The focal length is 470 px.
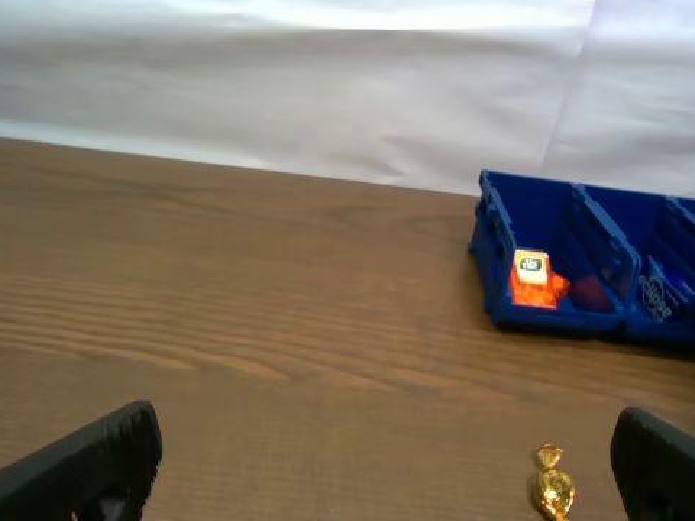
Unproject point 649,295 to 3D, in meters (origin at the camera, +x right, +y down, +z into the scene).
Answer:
(0.279, 0.033, 0.415)

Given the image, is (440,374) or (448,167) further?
(448,167)

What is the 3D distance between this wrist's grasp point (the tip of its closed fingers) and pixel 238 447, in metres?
0.210

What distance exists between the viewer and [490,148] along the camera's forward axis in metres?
0.558

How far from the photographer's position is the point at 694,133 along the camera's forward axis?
0.526 meters

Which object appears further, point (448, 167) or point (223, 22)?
point (448, 167)

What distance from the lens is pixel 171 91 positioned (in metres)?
0.571

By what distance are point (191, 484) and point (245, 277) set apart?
19.7cm

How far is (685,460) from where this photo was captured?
0.069 m

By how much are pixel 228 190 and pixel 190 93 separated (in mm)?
125

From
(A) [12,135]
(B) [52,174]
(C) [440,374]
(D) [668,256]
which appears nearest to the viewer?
(C) [440,374]

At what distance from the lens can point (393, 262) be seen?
465 mm

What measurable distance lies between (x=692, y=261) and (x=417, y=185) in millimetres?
314

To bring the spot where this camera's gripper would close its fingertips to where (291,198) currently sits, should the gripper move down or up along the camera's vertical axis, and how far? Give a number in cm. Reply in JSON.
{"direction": "up", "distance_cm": 10.9}

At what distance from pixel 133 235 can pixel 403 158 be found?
1.037 feet

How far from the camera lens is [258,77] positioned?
1.809 feet

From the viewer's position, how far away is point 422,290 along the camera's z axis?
430mm

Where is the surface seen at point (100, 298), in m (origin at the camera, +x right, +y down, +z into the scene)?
(-0.194, 0.030, 0.382)

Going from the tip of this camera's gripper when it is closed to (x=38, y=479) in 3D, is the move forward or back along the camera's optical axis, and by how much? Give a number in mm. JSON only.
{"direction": "back", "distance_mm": 25}

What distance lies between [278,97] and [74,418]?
1.329 ft

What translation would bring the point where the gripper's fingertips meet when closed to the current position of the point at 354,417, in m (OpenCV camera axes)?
(-0.002, 0.066, 0.208)

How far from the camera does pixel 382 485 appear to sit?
0.870 ft

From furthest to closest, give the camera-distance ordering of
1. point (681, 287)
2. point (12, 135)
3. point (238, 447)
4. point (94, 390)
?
point (12, 135), point (681, 287), point (94, 390), point (238, 447)

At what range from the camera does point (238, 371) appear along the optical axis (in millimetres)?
330

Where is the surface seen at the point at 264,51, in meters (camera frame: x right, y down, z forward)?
(-0.093, -0.236, 0.534)

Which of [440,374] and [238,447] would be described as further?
[440,374]

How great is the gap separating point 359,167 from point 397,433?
0.377 metres
